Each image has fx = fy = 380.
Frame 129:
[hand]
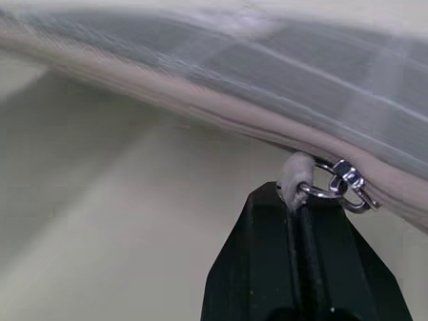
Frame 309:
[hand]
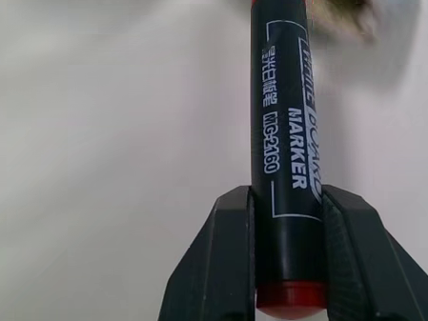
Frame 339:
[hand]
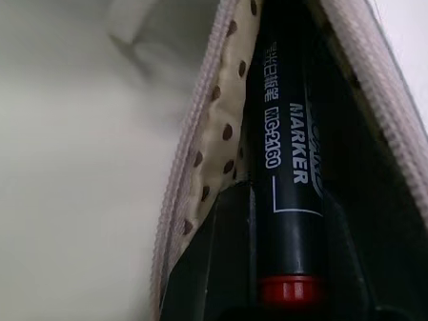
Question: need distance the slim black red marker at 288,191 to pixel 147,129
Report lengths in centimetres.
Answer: 5.3

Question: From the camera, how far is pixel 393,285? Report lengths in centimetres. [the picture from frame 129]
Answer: 6.1

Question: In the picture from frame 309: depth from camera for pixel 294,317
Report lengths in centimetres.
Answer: 8.1

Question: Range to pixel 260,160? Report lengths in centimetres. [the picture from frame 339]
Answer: 9.1

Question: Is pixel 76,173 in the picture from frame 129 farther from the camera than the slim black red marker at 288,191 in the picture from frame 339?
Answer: yes

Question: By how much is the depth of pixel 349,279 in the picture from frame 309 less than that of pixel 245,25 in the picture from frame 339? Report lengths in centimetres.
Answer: 2.5

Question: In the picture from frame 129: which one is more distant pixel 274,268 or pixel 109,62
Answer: pixel 109,62

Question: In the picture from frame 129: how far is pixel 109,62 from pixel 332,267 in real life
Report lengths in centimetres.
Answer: 7.0

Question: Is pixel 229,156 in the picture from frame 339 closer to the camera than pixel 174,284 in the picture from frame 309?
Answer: no

